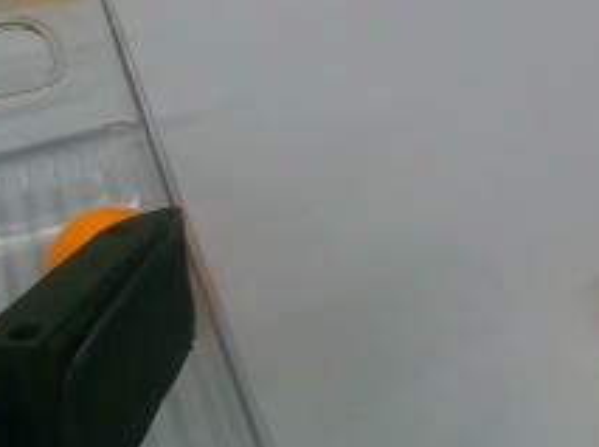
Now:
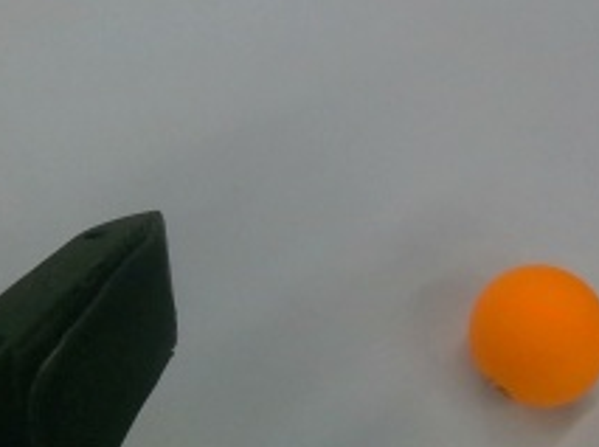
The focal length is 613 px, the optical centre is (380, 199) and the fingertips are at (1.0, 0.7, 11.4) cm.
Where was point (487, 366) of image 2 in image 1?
out of view
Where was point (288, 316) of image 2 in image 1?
[488, 293]
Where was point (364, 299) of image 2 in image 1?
[548, 284]
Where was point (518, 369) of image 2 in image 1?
out of view
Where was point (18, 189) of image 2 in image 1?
[273, 172]
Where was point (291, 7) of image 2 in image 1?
[469, 38]
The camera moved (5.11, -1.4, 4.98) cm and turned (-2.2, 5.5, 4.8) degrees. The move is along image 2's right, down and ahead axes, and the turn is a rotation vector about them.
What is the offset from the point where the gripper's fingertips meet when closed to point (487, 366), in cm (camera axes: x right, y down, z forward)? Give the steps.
In image 1: out of view, so can't triangulate
Depth by eye ≈ 16.8 cm
Right of the camera = (x − centre x) × depth ÷ focal length = (487 − 380) × 16.8 ÷ 613 = 2.9 cm
Down from the camera = (y − centre y) × depth ÷ focal length = (366 − 199) × 16.8 ÷ 613 = 4.6 cm
From the fingertips = (right, down, depth) − fingertips = (2.9, 4.6, 16.8) − (1.0, 0.7, 11.4) = (1.9, 3.9, 5.4) cm
Would the fingertips close on that exact spot? no
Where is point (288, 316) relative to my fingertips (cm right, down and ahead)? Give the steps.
In image 1: (488, 293)
Lens distortion: small
Corrected for the turn = (488, 293) rotated by (2.2, -5.5, -4.8) degrees = (434, 261)
Shift in x = 434 − 288 = 146 px
Pixels from centre = 434 − 380 = 54 px
Depth = (focal length × move right − pixels from centre × move ahead) ÷ shift = (613 × 5.11 − 54 × 4.98) ÷ 146 = (3132.43 − 268.92) ÷ 146 = 2863.51 ÷ 146 = 19.6 cm
Right of the camera = (x − centre x) × depth ÷ focal length = (288 − 380) × 19.6 ÷ 613 = -2.9 cm
Down from the camera = (y − centre y) × depth ÷ focal length = (316 − 199) × 19.6 ÷ 613 = 3.7 cm
From the fingertips = (right, down, depth) − fingertips = (-2.9, 3.7, 19.6) − (1.0, 0.7, 11.4) = (-3.9, 3.0, 8.2) cm
Would the fingertips close on that exact spot? no
